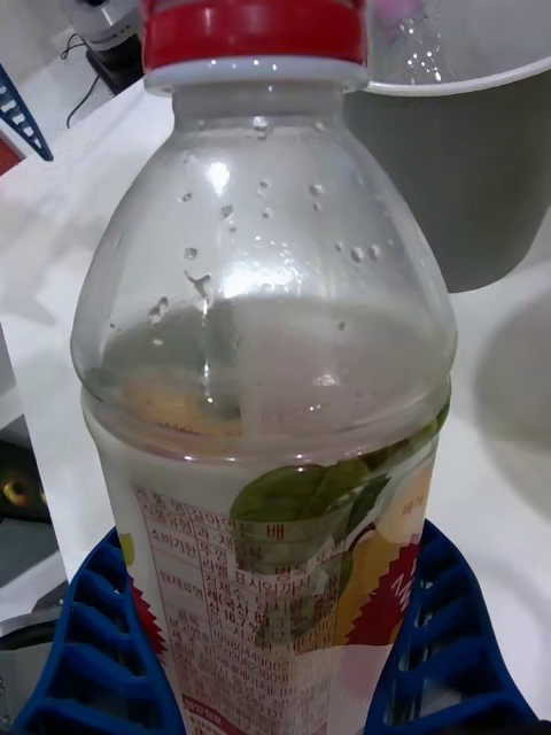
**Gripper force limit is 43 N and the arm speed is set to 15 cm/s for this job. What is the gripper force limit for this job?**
43 N

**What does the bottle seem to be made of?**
It seems to be made of clear plastic.

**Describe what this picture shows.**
A close view of a clear bottle with a red cap and a printed label sits between blue gripper fingers, with a gray container on a white surface behind it.

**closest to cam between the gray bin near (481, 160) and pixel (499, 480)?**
the gray bin near (481, 160)

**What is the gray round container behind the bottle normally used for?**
Holding things or trash

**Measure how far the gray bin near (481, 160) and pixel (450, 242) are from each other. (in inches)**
around 3.6 in

